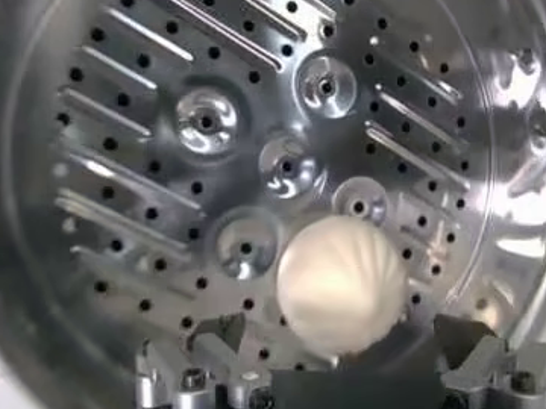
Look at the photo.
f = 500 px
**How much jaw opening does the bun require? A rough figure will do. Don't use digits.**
Seven centimetres.

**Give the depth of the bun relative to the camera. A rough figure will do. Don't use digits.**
Twenty-six centimetres.

